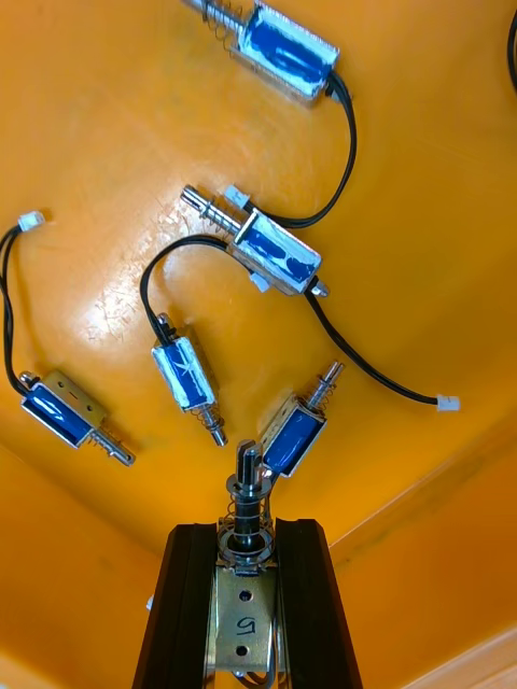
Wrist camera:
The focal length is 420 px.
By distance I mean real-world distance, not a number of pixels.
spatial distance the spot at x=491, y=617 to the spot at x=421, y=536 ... 1.6 inches
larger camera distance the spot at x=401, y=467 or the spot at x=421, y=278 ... The spot at x=401, y=467
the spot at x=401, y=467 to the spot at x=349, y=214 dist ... 4.4 inches
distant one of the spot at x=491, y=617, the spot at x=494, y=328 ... The spot at x=494, y=328
